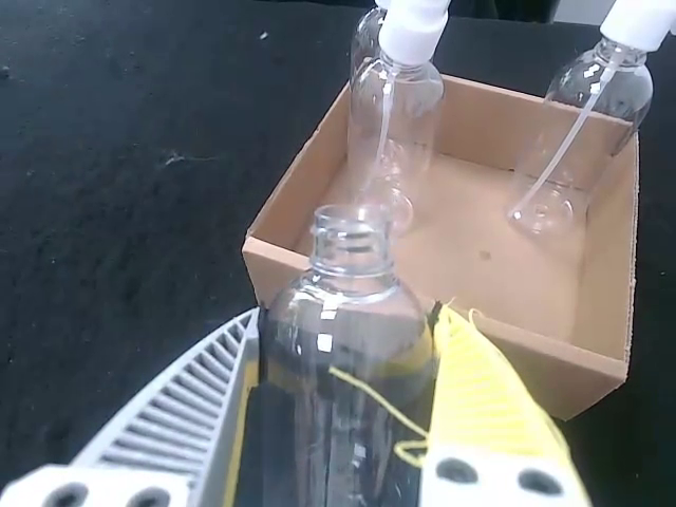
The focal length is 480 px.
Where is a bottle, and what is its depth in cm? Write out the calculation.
Location: (349, 317)
Edge pixels: (261, 355), (432, 355)
Size in pixels = 432 - 261 = 171 px
Real size ≈ 4.2 cm
Distance from the camera = focal length · real size / size in pixels = 480 · 4.2 / 171 = 11.8 cm
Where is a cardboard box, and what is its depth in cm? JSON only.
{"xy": [555, 305], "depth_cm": 25.4}
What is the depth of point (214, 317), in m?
0.25
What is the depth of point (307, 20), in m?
0.44
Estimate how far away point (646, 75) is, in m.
0.20
